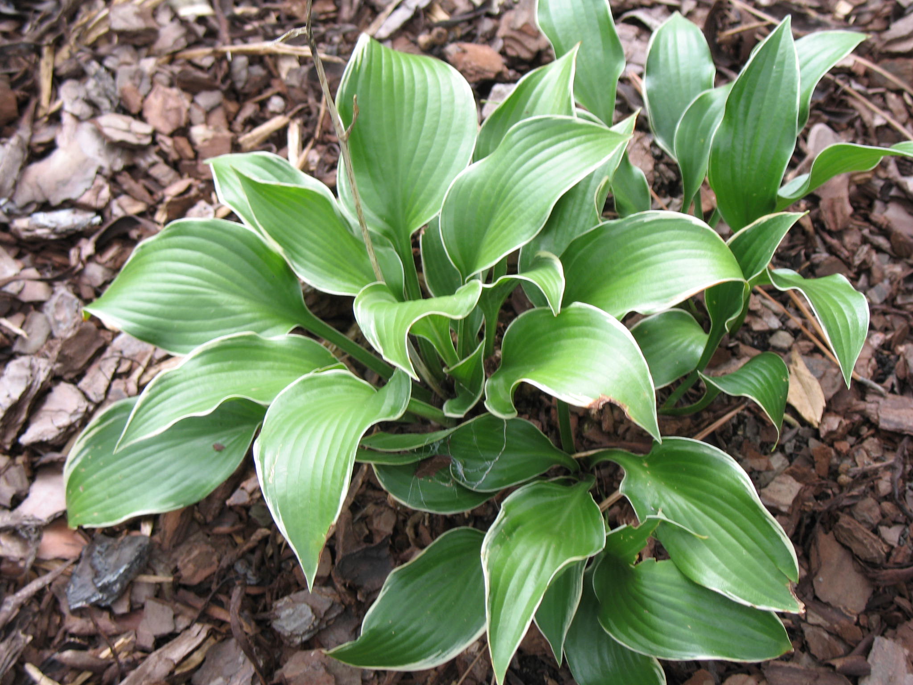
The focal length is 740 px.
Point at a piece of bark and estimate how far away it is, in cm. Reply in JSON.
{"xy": [68, 164], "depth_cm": 59.4}
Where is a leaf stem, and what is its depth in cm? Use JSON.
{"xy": [347, 345], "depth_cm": 49.1}
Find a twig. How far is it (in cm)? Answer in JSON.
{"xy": [255, 51], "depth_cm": 63.9}
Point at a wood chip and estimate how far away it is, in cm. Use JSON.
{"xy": [804, 391], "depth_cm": 52.1}
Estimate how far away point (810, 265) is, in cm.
56.9
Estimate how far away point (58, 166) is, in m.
0.59
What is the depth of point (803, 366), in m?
0.53
